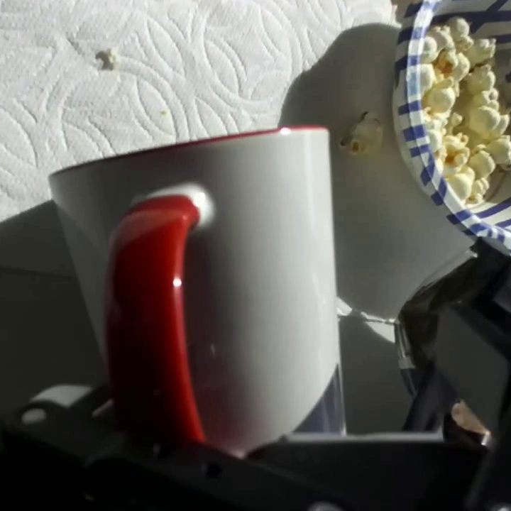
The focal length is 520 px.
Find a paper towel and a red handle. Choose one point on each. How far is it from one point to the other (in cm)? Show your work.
Paper towel: at (55, 108), depth: about 19.8 cm
Red handle: at (156, 412), depth: about 9.7 cm
Gap across the image: about 9.8 cm
Depth gap = 19.8 - 9.7 = 10.1 cm
Straight-line distance = sqrt(gap across the image^2 + depth gap^2) = sqrt(9.8^2 + 10.1^2) = 14.1 cm
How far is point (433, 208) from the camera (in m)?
0.293
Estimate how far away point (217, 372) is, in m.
0.123
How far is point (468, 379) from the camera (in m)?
0.137
